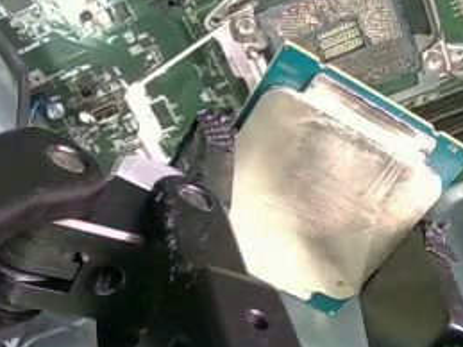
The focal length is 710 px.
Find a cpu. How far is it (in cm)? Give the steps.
Position in the image: (347, 181)
Edge pixels: (234, 134), (402, 235)
Apparent span = √((402 − 234)² + (235 − 134)²) = 196 px
True span ≈ 4.2 cm
Depth = focal length × true span ÷ apparent span = 710 × 4.2 ÷ 196 = 15.2 cm
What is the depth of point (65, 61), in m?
0.320
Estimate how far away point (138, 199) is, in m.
0.116
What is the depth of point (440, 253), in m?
0.147
